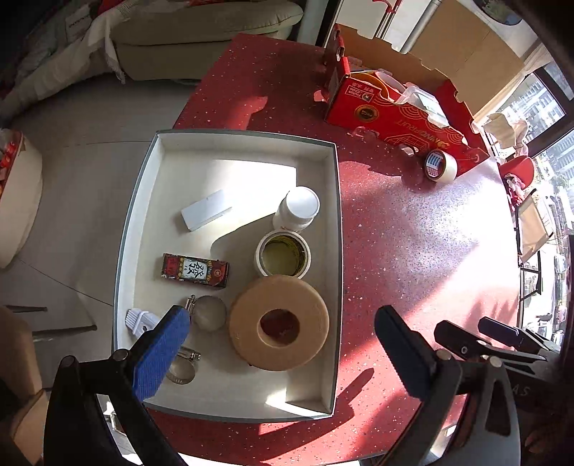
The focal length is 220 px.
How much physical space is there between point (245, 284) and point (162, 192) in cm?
13.9

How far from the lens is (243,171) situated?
235mm

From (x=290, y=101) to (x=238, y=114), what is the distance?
8.3 cm

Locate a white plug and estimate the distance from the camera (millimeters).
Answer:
(138, 321), 167 millimeters

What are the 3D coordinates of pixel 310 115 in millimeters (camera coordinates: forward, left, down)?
(279, -42, -187)

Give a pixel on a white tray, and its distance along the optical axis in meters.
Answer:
[334,229], 0.214 meters

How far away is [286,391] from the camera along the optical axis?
18.8 cm

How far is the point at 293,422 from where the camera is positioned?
0.600 ft

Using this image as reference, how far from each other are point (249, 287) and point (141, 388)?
0.387ft

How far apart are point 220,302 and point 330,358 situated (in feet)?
0.387

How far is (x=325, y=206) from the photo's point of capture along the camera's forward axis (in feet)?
0.785

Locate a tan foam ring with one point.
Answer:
[279, 322]

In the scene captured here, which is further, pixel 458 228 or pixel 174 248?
pixel 458 228

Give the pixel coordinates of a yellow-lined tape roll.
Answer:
(283, 253)

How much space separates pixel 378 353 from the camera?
0.705 ft

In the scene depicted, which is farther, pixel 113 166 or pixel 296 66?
pixel 113 166

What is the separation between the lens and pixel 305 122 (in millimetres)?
273

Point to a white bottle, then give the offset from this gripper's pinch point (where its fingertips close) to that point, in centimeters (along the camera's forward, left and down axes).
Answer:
(298,208), offset (4.1, -1.3, -6.3)

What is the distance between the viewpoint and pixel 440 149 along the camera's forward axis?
0.256 m

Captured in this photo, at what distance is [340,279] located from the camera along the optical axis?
0.194 meters

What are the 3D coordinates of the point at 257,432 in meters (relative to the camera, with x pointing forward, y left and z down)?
(0.174, 0.026, 0.205)

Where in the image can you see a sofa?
(179, 43)

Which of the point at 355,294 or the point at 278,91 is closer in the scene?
the point at 355,294
